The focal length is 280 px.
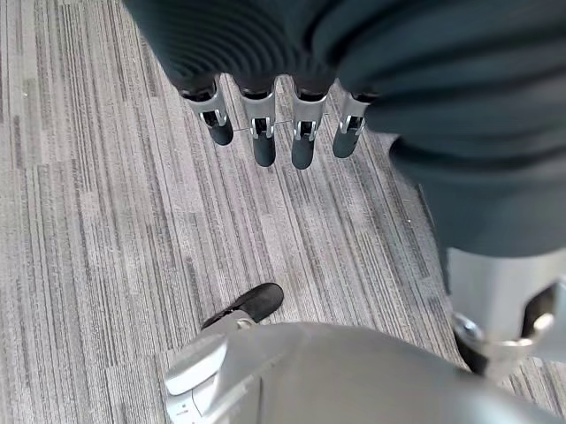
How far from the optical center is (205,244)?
562 mm

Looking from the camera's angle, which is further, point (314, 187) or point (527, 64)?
point (314, 187)

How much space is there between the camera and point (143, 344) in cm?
51.9

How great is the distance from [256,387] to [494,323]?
0.108 metres

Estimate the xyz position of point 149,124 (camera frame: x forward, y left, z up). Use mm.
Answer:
(599, 303, 222)

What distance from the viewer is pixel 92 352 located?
0.507 meters

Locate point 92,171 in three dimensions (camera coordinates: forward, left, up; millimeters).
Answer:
(568, 403, 114)

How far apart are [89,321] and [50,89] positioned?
19.70 inches

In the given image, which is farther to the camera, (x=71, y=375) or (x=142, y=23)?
(x=71, y=375)

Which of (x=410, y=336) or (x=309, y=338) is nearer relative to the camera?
(x=309, y=338)

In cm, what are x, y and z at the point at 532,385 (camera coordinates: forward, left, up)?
(55.4, -49.5, -32.2)

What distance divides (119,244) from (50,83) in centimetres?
39.5

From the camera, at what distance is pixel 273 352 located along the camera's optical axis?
14.6cm

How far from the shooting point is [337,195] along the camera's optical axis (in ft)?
1.990

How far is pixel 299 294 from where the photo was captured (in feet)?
1.812

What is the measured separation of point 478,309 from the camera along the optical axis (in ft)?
0.240

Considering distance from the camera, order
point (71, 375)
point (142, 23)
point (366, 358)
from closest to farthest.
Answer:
point (142, 23) → point (366, 358) → point (71, 375)

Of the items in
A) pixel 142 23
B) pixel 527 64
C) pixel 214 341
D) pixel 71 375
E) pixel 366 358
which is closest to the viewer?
pixel 527 64

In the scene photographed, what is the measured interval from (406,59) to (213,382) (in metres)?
0.196

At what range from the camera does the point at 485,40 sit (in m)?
0.042

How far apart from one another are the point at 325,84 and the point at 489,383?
5.17 inches

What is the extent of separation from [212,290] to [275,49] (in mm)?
529

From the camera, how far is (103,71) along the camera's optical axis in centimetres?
61.4
